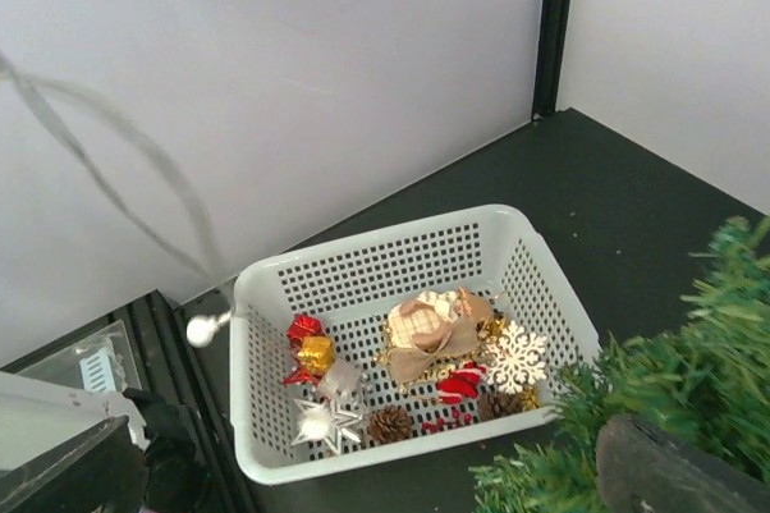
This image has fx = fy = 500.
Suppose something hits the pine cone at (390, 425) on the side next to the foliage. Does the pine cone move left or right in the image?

Left

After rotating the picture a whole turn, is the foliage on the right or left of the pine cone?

Right

